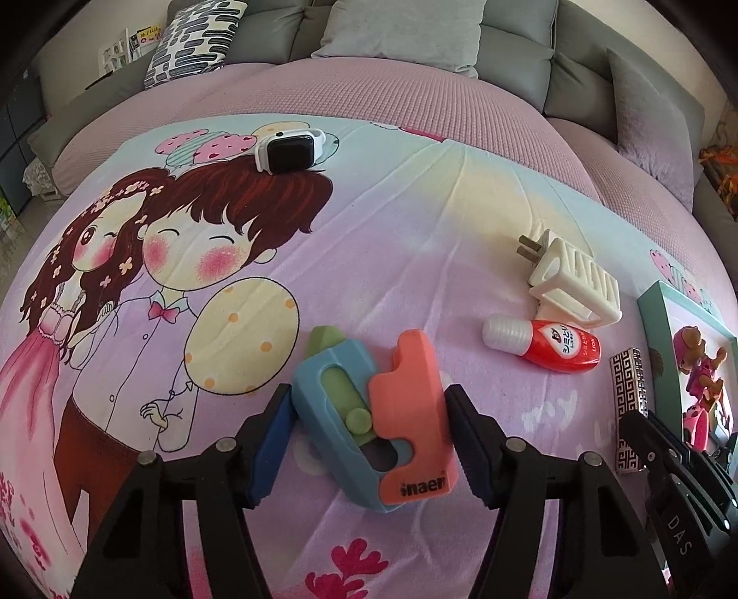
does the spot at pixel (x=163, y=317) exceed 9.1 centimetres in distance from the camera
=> Yes
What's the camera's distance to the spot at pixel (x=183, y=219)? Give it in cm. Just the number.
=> 15.9
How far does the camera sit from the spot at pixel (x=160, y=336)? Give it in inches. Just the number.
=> 5.0
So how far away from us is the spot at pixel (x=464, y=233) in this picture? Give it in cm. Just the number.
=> 17.0
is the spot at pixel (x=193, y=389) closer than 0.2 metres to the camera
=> Yes
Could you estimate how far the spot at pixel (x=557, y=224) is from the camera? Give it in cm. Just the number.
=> 19.0
